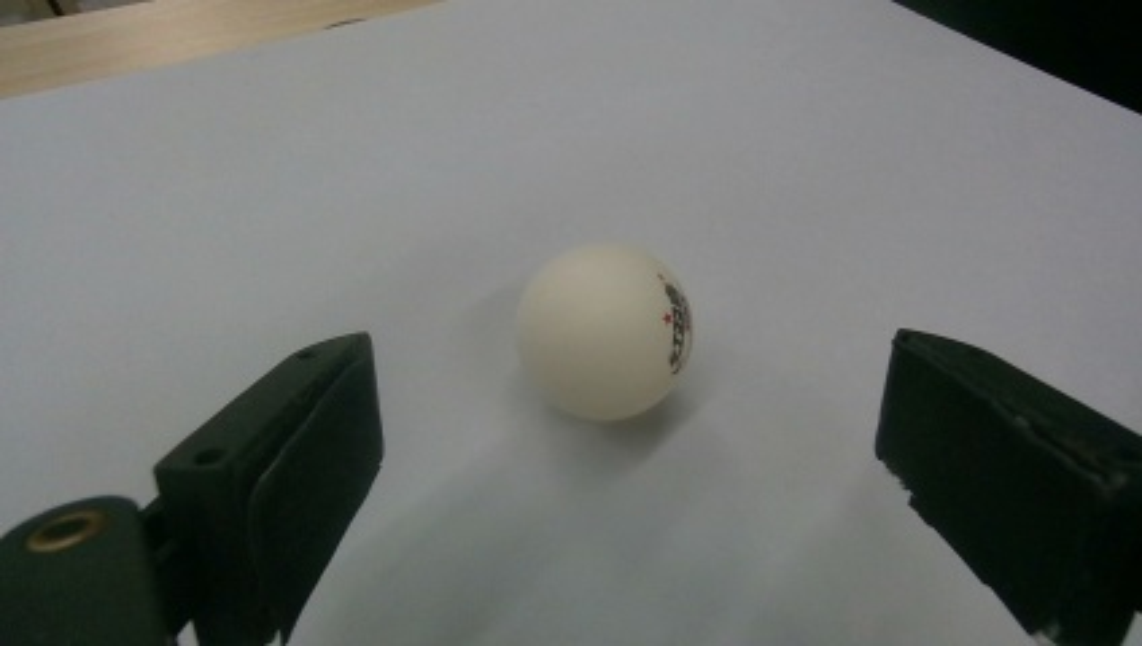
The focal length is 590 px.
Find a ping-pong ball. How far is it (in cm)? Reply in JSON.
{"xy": [607, 329], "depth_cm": 11.6}
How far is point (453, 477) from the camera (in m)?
0.130
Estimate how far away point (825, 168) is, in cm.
21.7
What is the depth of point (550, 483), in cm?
13.1
